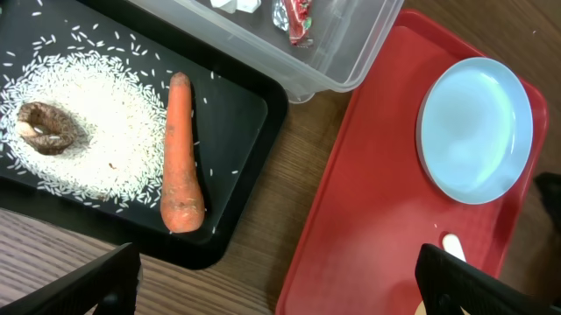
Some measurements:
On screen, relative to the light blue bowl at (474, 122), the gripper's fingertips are lower.
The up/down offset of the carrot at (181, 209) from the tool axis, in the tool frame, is 8 centimetres down.
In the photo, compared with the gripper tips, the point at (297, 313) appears lower.
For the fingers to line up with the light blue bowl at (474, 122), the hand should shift 26 centimetres right.
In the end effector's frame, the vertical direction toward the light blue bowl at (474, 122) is down.
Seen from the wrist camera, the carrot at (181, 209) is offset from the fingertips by 9 centimetres left.
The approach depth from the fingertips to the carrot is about 13 centimetres.
